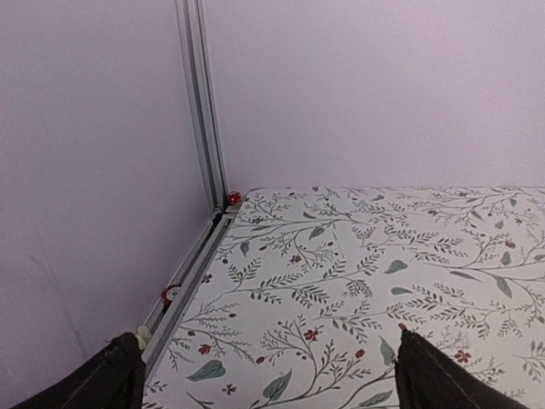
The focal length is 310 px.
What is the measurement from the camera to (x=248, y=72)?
1.496ft

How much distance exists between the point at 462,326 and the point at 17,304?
0.378 meters

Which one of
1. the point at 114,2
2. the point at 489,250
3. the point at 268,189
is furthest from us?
the point at 268,189

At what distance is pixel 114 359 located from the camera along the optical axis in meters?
0.078

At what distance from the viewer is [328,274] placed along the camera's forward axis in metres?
0.332

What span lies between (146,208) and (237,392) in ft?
0.786

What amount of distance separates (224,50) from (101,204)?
0.310 m

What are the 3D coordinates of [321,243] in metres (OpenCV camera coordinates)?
(0.062, 0.049, 0.387)

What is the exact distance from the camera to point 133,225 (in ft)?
1.089

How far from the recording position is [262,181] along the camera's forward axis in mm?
542

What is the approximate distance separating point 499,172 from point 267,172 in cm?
42.1

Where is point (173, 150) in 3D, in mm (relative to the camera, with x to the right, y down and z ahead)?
(-141, -77, 423)

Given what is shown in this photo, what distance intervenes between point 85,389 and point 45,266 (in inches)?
7.85

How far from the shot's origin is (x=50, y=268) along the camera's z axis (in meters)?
0.210

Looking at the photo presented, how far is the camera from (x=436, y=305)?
26.8cm

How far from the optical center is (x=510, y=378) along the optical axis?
17.8cm

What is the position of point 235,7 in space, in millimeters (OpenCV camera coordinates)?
(-57, -302, 409)

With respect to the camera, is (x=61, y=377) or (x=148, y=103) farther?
(x=148, y=103)

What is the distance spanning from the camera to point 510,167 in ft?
1.444

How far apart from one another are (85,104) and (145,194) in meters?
0.139

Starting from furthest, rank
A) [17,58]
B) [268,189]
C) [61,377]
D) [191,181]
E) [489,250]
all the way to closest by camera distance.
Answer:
1. [268,189]
2. [191,181]
3. [489,250]
4. [61,377]
5. [17,58]

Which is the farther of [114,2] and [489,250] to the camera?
[489,250]

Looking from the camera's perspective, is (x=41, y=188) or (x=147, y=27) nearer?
(x=41, y=188)
